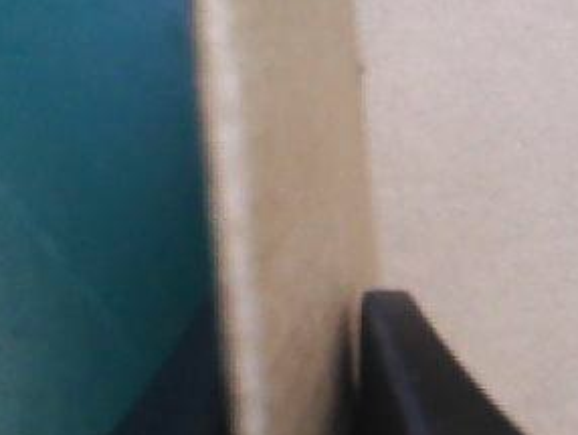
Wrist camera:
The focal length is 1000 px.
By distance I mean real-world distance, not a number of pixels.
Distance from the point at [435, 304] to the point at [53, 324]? 7.4 centimetres
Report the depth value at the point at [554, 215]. 18.0 centimetres
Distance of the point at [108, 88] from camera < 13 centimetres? no
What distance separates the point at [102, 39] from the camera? 19.0 centimetres
